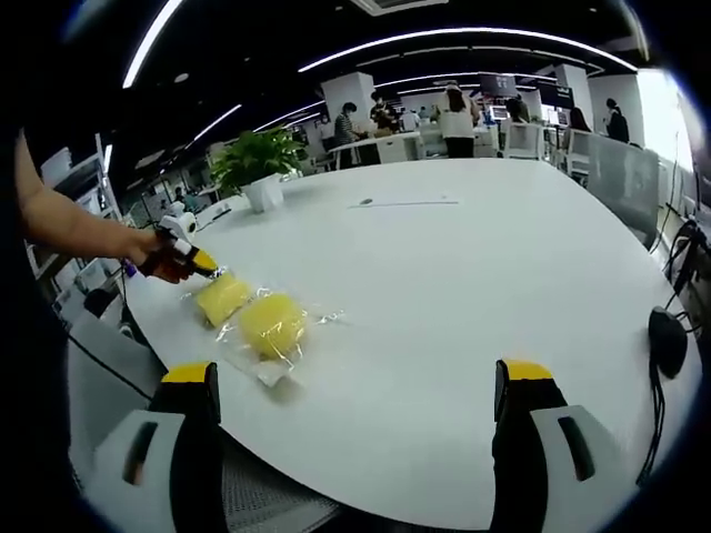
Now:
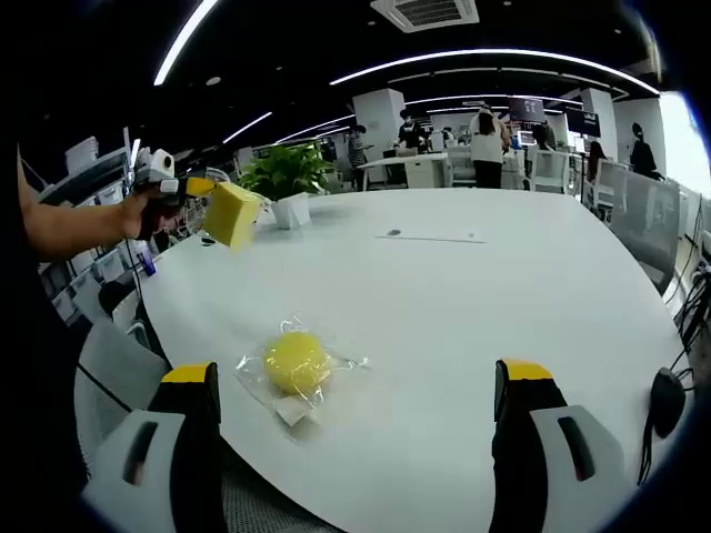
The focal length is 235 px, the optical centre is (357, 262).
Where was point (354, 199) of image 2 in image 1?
[327, 177]
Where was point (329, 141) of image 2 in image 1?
[300, 129]
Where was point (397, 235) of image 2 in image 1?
[369, 204]
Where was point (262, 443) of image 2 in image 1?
[245, 413]
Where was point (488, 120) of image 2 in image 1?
[458, 97]
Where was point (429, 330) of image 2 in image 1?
[406, 282]
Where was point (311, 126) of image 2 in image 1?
[281, 115]
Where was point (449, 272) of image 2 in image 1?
[423, 230]
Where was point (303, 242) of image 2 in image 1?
[278, 221]
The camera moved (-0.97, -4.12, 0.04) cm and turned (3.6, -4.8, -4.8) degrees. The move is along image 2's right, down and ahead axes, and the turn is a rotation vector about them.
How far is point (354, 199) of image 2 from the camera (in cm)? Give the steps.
In image 1: (327, 177)
Lens distortion: small
Corrected for the turn = (327, 177) rotated by (-3.6, 4.8, 4.8) degrees = (354, 192)
Parallax in y = 192 - 199 = -7 px, too small to triangulate
Estimated depth ≈ 113.3 cm
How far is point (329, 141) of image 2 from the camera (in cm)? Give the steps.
In image 1: (300, 129)
Lens distortion: too large to triangulate
Estimated depth ≈ 535.8 cm
